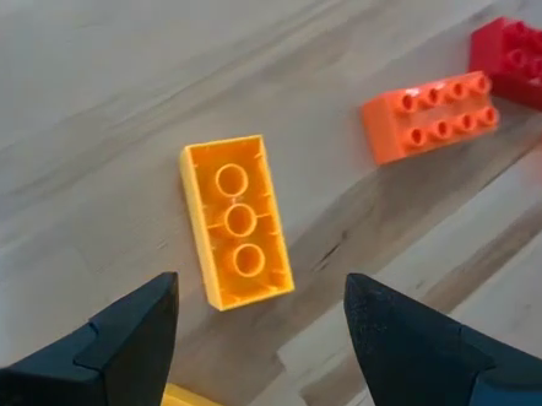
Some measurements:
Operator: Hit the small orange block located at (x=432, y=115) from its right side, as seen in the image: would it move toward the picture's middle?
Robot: yes
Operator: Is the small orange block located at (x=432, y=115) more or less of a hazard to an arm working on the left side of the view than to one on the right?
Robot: less
